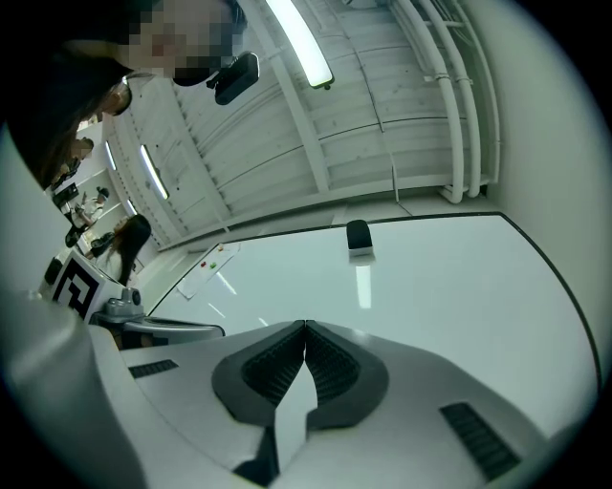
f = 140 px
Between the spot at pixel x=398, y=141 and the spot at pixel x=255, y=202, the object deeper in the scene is the spot at pixel x=255, y=202.
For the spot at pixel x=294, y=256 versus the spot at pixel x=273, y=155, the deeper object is the spot at pixel x=273, y=155.
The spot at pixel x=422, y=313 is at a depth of 16.6 centimeters.
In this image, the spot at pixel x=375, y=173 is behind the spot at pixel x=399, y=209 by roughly 19.5 centimeters.
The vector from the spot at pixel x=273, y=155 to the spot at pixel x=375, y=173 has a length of 113.4 centimeters.
